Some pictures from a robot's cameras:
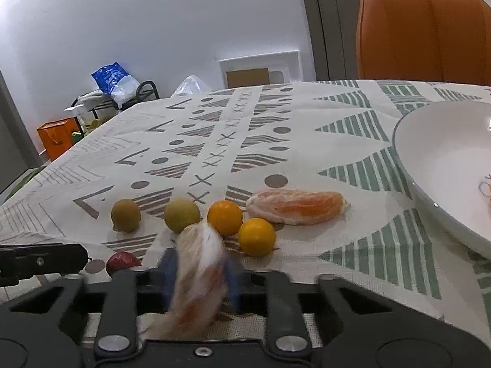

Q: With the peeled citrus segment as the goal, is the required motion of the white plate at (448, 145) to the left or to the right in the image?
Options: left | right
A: left
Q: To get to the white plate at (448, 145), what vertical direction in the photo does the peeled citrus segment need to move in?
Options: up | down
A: up
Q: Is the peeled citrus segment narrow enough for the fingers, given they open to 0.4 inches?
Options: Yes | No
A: No
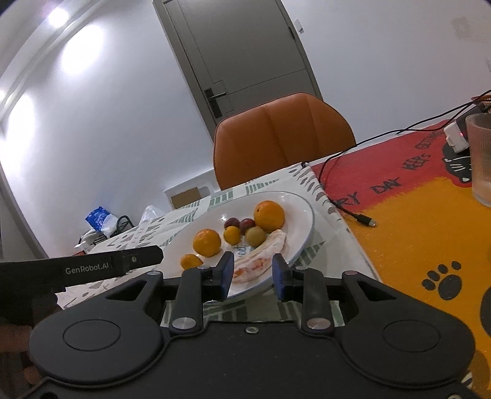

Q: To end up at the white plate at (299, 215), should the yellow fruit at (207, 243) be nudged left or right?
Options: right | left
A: right
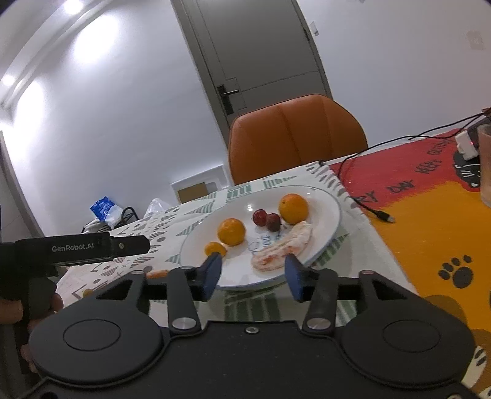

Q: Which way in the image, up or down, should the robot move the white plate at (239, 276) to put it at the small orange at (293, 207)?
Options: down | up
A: up
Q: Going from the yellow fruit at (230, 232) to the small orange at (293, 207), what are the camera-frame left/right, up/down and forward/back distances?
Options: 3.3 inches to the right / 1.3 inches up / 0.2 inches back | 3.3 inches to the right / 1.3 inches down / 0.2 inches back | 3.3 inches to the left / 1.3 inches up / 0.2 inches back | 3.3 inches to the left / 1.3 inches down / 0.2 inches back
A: 3.3 inches to the right / 1.3 inches up / 0.2 inches back
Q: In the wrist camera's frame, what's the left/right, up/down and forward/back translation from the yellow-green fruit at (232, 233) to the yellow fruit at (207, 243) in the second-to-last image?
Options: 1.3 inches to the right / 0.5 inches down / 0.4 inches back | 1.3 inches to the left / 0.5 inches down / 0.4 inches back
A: 1.3 inches to the left / 0.5 inches down / 0.4 inches back
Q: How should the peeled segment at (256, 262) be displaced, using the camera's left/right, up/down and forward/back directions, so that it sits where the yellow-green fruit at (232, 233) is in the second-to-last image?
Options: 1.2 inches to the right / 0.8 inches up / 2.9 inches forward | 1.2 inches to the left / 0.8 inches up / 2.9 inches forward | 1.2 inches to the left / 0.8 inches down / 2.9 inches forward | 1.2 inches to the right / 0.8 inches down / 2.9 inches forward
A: 1.2 inches to the left / 0.8 inches up / 2.9 inches forward
